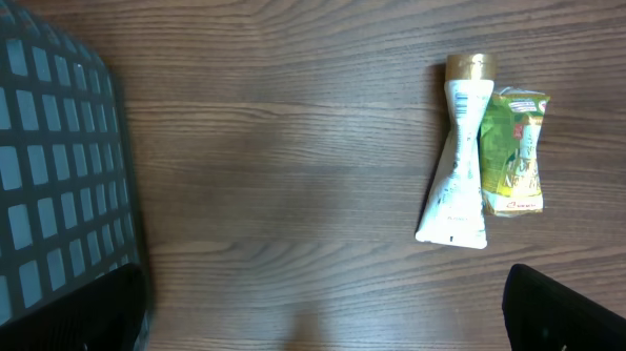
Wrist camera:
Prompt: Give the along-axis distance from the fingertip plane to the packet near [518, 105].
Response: 0.255 metres

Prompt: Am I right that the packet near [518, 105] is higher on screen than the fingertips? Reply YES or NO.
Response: YES

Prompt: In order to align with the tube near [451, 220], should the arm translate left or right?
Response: right

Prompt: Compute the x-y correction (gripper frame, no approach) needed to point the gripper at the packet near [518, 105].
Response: right by 0.196 metres; down by 0.024 metres

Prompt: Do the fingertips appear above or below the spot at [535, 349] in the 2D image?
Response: above

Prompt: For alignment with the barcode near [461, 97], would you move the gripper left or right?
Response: right

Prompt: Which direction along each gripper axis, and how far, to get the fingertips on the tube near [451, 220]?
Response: right by 0.146 metres; down by 0.150 metres; forward by 0.239 metres

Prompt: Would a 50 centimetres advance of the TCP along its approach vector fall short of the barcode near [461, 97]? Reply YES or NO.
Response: NO

